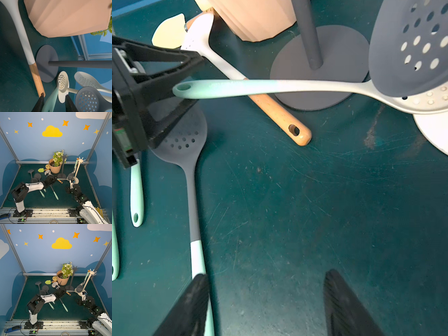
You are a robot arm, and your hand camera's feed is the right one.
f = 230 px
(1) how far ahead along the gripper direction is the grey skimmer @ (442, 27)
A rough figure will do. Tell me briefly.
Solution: Along the gripper's pointing direction, the grey skimmer @ (442, 27) lies ahead of the fingertips by 4in.
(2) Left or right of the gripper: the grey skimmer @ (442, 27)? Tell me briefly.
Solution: From the hand's current position, the grey skimmer @ (442, 27) is to the right.
